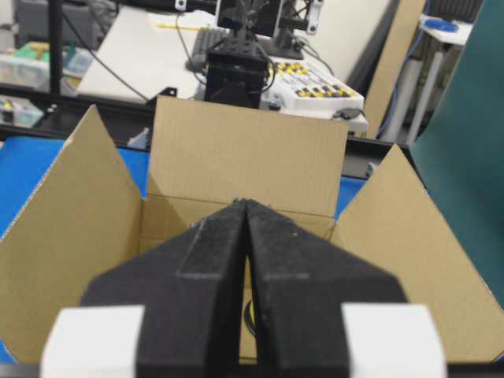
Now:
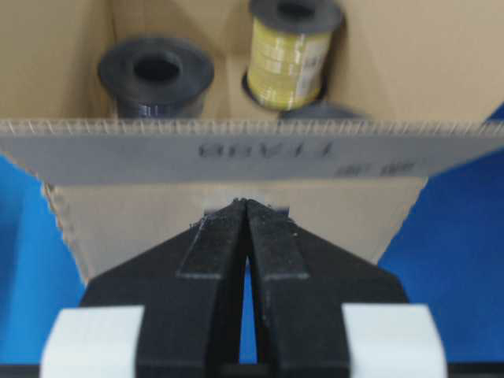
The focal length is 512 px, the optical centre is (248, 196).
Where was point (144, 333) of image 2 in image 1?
on the gripper
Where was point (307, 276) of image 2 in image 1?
on the gripper
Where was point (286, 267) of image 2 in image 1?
on the gripper
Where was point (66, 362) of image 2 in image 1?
on the gripper
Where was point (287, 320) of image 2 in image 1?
on the gripper
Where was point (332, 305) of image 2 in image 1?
on the gripper
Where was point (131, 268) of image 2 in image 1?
on the gripper
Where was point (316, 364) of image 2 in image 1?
on the gripper
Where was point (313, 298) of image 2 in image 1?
on the gripper
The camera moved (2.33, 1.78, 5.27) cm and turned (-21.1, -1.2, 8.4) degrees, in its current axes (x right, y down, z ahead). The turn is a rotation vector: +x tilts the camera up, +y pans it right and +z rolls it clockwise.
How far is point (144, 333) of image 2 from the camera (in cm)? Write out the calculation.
Match in image 1: it moves with the camera, so can't triangulate
Estimated depth ~ 8.0 cm
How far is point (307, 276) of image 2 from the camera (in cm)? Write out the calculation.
Match in image 1: it moves with the camera, so can't triangulate
Estimated depth ~ 9.7 cm
